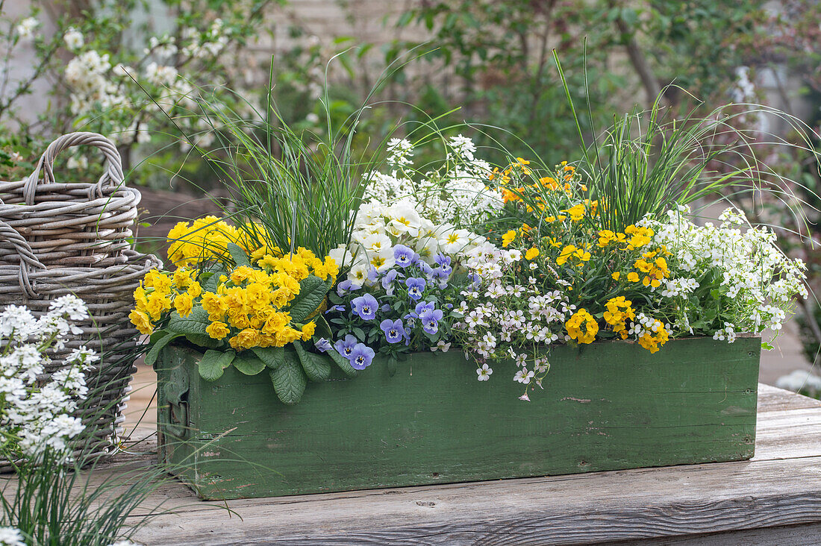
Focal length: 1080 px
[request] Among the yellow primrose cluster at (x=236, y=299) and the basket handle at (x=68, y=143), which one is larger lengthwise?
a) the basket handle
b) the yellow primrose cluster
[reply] b
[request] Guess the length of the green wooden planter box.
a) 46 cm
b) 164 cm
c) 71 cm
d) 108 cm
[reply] c
